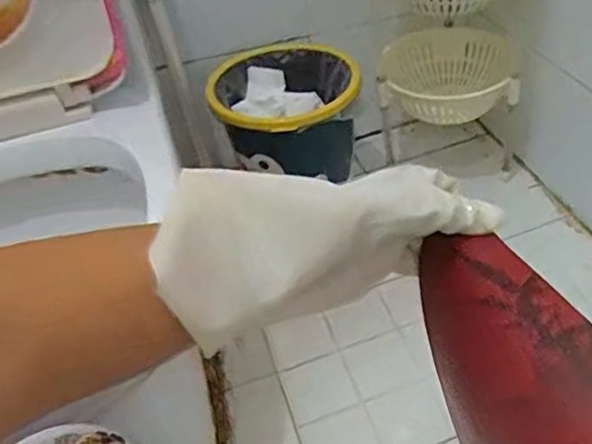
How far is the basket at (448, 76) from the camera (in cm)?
116.1
